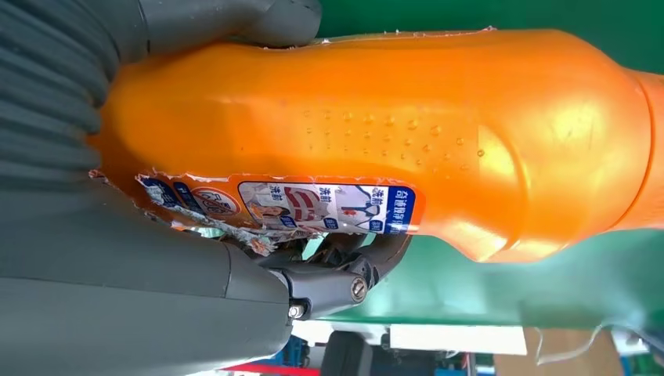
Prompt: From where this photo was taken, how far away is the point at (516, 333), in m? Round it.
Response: About 0.61 m

